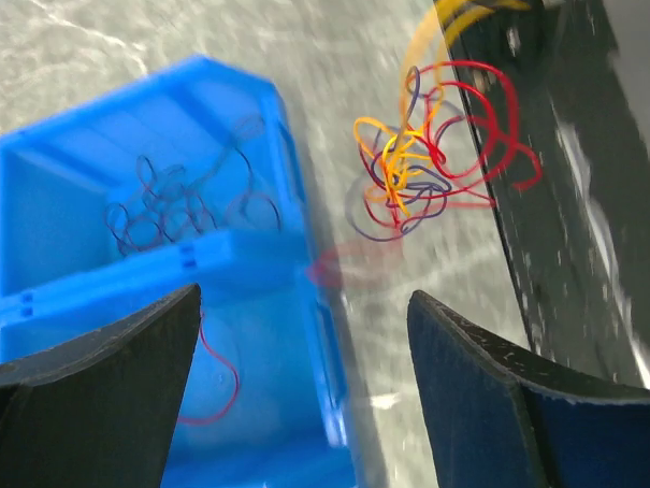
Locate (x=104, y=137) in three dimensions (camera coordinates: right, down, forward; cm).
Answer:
(-19.1, -9.3, 36.0)

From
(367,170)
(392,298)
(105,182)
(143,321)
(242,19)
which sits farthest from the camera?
(242,19)

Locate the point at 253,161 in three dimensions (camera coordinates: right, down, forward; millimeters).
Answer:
(-69, -79, 404)

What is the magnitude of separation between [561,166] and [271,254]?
0.24 meters

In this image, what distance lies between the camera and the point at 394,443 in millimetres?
320

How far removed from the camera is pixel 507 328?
0.32m

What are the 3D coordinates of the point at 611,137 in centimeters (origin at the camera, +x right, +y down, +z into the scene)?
(22.4, -8.3, 32.8)

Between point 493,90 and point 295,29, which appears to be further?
point 295,29

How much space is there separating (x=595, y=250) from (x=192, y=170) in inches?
14.11

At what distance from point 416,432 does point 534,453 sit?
283 millimetres

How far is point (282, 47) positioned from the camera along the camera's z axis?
43.3 cm

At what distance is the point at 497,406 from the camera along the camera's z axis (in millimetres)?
74

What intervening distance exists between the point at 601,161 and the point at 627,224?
0.05m

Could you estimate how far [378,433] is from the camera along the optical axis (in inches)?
12.76

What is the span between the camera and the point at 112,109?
33.0cm

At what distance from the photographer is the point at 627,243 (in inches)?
12.12

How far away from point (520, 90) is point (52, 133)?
1.289ft

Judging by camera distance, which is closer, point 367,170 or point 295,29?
point 367,170

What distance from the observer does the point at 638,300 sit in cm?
29.8

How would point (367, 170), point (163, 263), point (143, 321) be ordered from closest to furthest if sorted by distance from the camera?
1. point (143, 321)
2. point (163, 263)
3. point (367, 170)

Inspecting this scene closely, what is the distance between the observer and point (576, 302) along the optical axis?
30.9 centimetres

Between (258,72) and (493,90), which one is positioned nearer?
(493,90)

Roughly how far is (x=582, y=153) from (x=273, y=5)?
338 mm
